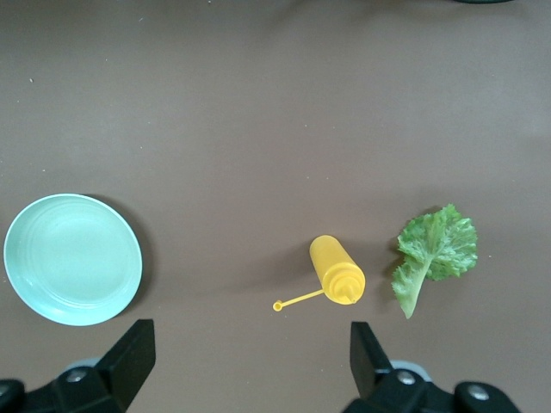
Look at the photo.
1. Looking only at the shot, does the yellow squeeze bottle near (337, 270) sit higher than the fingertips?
Yes
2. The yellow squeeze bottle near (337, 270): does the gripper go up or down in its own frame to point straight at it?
Down
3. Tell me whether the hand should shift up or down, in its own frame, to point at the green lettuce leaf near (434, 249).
Down
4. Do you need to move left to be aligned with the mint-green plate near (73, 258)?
Yes
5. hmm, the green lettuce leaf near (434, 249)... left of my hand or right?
Right
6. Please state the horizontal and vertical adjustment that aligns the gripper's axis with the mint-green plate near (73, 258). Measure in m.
Left 0.295 m, down 0.055 m
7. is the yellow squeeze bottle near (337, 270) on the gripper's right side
Yes
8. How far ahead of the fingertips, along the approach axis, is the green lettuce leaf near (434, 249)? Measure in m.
About 0.319 m
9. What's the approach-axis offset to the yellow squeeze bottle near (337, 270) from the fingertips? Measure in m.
About 0.202 m
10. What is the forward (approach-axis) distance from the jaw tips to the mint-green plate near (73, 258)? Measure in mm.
About 335 mm
